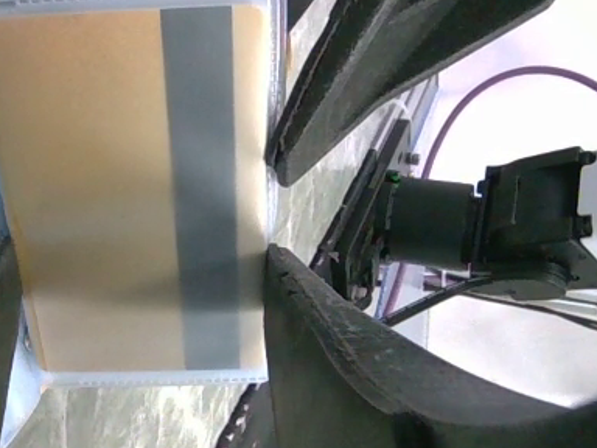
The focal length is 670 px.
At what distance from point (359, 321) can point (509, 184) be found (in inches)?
15.24

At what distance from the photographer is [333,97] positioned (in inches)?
5.06

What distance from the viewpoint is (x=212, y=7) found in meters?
0.114

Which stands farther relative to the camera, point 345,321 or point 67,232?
point 67,232

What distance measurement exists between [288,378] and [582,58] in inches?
26.02

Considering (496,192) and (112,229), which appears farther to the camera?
(496,192)

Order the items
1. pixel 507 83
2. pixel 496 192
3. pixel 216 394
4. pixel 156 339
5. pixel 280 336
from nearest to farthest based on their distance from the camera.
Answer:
pixel 280 336 < pixel 156 339 < pixel 216 394 < pixel 496 192 < pixel 507 83

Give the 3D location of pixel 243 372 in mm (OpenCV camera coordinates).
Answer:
(-13, 34, 158)

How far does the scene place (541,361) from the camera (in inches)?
45.19

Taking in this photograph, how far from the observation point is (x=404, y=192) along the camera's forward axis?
494 mm

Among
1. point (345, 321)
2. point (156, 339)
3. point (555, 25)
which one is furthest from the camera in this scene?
point (555, 25)

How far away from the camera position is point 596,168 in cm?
43.6

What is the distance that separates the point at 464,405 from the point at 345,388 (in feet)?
0.051

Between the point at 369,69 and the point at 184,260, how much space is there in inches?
2.10

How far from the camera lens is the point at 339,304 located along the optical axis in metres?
0.109

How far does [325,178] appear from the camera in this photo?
39.2 centimetres

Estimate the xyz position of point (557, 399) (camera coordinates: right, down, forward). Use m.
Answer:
(0.398, 0.273, 1.172)

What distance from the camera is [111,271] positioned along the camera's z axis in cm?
13.9

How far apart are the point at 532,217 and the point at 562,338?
0.725m

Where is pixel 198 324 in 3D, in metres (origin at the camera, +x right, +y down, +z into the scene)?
(-0.022, 0.022, 0.149)

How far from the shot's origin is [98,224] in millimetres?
133

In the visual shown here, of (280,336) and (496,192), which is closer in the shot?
(280,336)
